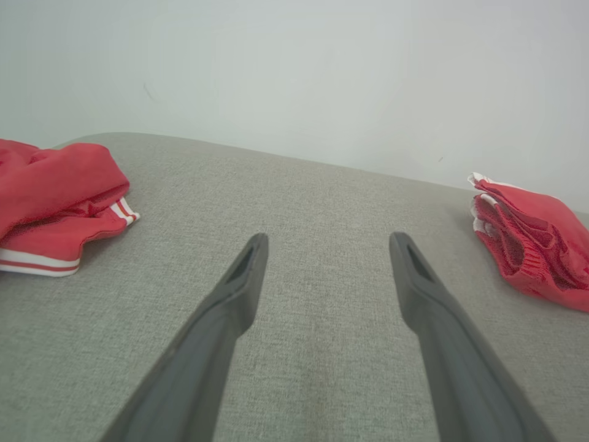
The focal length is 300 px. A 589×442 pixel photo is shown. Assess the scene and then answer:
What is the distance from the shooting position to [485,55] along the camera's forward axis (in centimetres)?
49.6

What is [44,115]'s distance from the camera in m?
0.626

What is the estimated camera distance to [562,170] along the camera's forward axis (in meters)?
0.577

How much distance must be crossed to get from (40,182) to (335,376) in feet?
0.779

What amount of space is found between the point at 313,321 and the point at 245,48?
0.508 metres

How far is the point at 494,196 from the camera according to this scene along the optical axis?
11.16 inches

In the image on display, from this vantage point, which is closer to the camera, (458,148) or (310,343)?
(310,343)

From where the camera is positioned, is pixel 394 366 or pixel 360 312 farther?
pixel 360 312

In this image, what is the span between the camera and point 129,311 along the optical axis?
0.653ft

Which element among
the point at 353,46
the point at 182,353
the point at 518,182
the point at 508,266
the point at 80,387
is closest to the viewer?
the point at 182,353

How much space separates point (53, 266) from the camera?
0.689 ft

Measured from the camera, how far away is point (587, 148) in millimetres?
549

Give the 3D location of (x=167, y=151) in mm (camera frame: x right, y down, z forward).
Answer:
(-165, -91, 409)

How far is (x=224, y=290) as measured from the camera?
8.3 centimetres

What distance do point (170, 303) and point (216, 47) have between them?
1.614 feet

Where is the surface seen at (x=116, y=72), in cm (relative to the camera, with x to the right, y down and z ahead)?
(-32.3, -27.1, 57.5)

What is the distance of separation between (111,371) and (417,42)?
604mm

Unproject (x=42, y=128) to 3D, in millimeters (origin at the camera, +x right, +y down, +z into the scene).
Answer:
(-510, -187, 640)

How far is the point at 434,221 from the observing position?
12.92 inches

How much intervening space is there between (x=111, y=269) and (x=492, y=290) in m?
0.310

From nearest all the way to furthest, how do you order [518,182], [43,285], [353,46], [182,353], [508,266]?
[182,353] < [43,285] < [508,266] < [353,46] < [518,182]

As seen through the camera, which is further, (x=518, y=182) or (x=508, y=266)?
(x=518, y=182)

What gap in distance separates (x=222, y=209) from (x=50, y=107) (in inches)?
21.98
